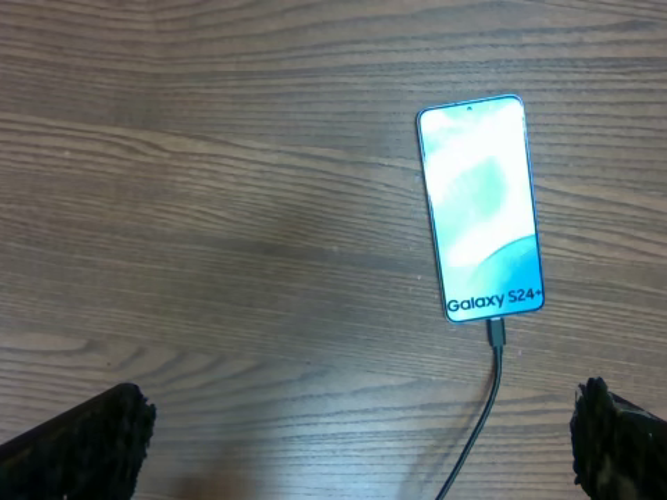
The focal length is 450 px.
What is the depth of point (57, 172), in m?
0.328
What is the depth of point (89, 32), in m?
0.317
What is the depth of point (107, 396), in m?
0.085
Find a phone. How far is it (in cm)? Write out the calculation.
Location: (473, 132)
Edges: (468, 101), (497, 316)
Span in pixels = √((497 − 468)² + (316 − 101)²) = 217 px
Real span ≈ 15.7 cm
Distance from the camera = focal length × real span ÷ span in pixels = 450 × 15.7 ÷ 217 = 32.6 cm
